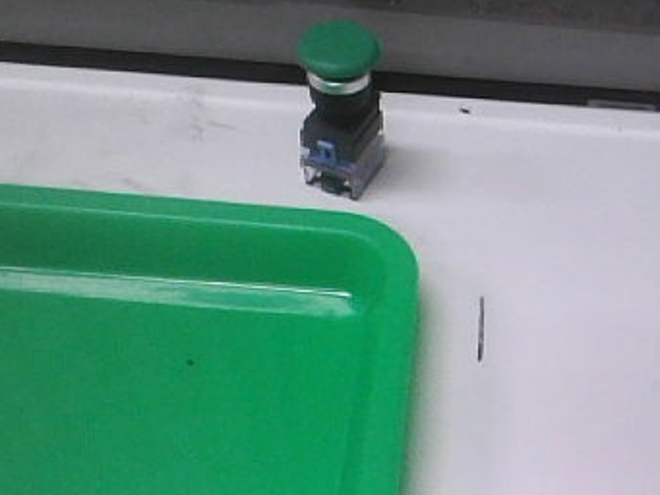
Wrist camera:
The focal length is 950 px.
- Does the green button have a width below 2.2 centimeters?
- No
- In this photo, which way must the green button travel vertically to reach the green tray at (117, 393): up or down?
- Down
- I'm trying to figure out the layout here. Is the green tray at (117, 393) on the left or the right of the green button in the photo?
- Left
